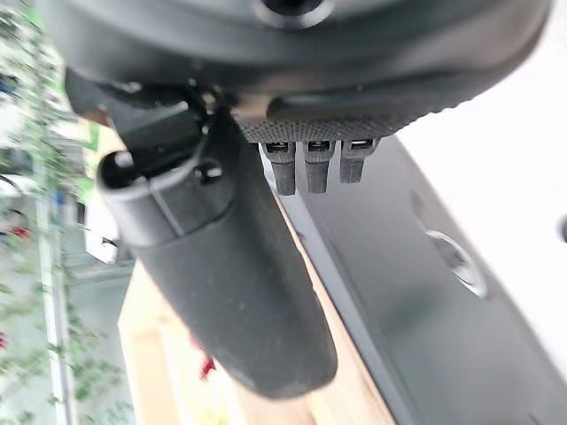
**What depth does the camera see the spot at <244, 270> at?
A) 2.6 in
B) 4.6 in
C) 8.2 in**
A)

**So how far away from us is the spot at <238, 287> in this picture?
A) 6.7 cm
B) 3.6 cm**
A)

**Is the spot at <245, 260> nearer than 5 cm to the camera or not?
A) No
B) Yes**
A)

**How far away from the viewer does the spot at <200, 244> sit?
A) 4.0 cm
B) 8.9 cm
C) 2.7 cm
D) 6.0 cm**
D)

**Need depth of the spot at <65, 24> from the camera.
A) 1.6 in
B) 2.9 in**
A)

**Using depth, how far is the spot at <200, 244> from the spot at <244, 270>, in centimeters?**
1.3 cm

